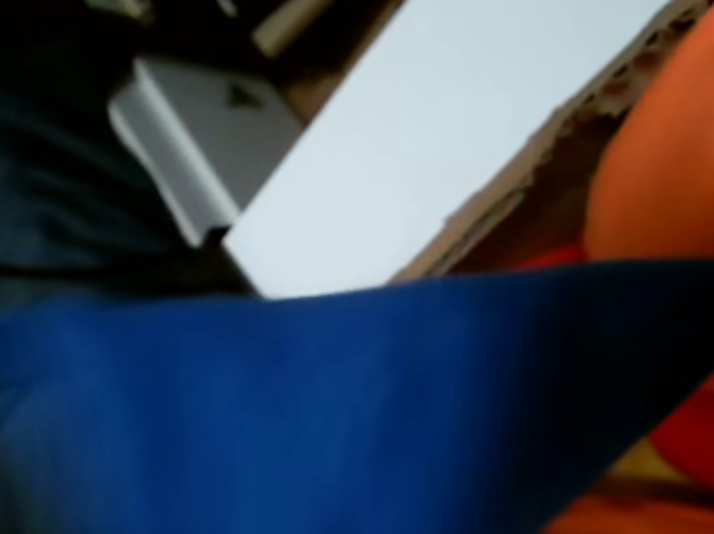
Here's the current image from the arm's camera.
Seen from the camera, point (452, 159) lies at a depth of 20.8 cm.
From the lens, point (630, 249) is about 11.7 cm away.
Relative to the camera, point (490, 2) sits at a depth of 20.0 cm.
